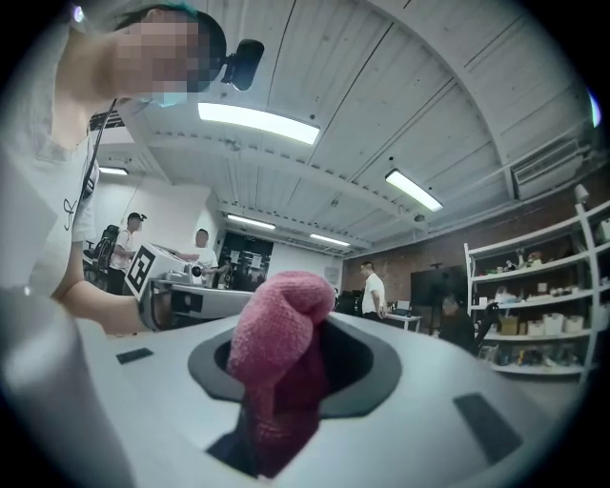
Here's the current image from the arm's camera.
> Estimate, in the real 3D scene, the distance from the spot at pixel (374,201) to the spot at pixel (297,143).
169.5 centimeters.
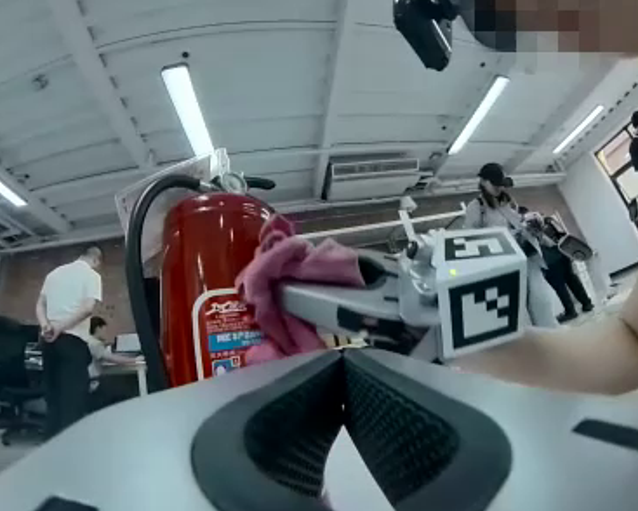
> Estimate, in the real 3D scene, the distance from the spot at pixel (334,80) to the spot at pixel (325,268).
255.6 centimeters.
